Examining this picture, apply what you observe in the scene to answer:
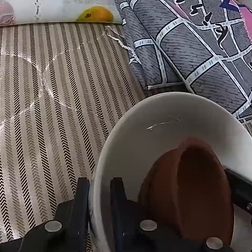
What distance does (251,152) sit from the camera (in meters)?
0.131

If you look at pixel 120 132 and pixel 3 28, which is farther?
pixel 3 28

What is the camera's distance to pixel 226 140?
0.139 meters

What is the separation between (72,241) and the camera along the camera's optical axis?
6.9cm

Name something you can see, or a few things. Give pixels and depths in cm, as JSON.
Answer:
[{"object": "smaller brown bowl", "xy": [200, 187], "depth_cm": 12.7}, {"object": "white bowl", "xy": [172, 124], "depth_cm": 13.8}]

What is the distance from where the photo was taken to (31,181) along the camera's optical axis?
12.5cm

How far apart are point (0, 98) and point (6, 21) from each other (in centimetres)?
8.2

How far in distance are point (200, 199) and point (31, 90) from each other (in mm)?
144

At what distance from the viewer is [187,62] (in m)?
0.155

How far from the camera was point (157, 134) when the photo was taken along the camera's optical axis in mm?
136

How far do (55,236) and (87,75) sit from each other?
0.457 feet

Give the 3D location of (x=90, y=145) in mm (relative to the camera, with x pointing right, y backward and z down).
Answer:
(-25, -152, 14)

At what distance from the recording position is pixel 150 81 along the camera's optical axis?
18.3 cm

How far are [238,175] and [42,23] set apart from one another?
22.1cm

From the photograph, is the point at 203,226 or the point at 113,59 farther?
the point at 113,59

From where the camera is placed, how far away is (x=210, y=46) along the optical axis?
16.2 cm

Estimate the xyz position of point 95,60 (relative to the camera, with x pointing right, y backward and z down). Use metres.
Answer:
(-0.027, -0.190, -0.060)

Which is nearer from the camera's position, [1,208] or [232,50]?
[1,208]
